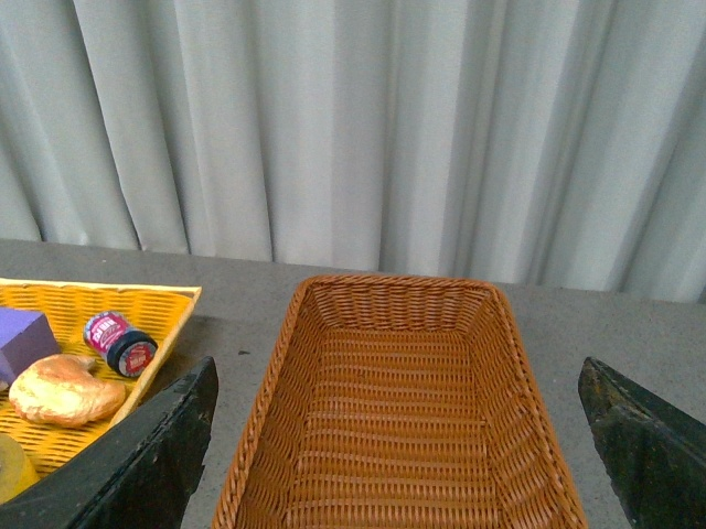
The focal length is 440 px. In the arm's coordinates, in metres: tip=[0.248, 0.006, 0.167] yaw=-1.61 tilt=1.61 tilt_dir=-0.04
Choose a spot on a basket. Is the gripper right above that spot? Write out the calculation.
Basket: at (264, 396)
Spot straight below the gripper: below the picture
Offset right in the picture ≈ -0.089 m
Offset up in the picture ≈ 0.203 m
Picture right, in the arm's axes = (cos(yaw), sin(yaw)) = (cos(-1.61), sin(-1.61)) = (-0.039, -0.999)
Picture up, in the arm's axes = (-sin(yaw), cos(yaw)) = (0.999, -0.039)
Move = offset right × picture right + offset up × picture up = -0.089 × (-0.039, -0.999) + 0.203 × (0.999, -0.039) = (0.206, 0.081) m
Target = tip + move = (0.248, 0.006) + (0.206, 0.081) = (0.454, 0.087) m
Distance to move = √(0.206² + 0.081²) = 0.221 m
Lined up (within 0.02 m)? 0.221 ≥ 0.02, so no
